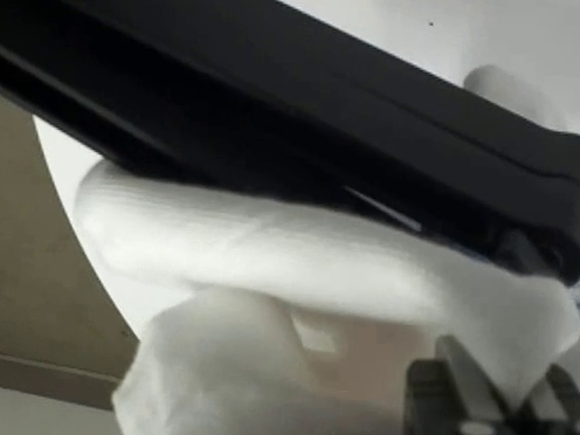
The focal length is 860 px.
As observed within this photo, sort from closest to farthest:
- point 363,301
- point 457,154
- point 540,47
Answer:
1. point 363,301
2. point 457,154
3. point 540,47

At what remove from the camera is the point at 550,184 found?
246mm

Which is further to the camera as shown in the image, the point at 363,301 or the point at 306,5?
the point at 306,5

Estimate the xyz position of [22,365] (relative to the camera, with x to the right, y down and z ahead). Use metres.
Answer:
(-0.749, 0.418, 2.411)

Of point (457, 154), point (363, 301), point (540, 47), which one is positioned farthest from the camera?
point (540, 47)

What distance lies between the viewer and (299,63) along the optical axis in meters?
0.264

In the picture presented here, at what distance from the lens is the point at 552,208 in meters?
0.239

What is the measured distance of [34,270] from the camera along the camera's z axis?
7.018 feet

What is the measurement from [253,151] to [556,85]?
27.0 centimetres

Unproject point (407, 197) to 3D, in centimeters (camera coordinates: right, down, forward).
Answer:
(3.3, -0.6, 24.3)

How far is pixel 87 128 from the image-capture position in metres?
0.254

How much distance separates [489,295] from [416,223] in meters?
0.077

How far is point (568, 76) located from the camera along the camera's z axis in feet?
1.507

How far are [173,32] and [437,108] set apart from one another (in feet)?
0.267

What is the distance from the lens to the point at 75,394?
89.70 inches

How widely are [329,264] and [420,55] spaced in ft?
1.053

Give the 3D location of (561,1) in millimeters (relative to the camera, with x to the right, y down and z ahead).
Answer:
(137, -108, 438)

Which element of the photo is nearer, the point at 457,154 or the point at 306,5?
the point at 457,154

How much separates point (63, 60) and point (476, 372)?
0.155m

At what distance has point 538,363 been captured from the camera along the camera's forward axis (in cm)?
15.3

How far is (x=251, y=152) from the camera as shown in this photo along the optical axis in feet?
0.819

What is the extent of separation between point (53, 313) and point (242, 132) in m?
2.078
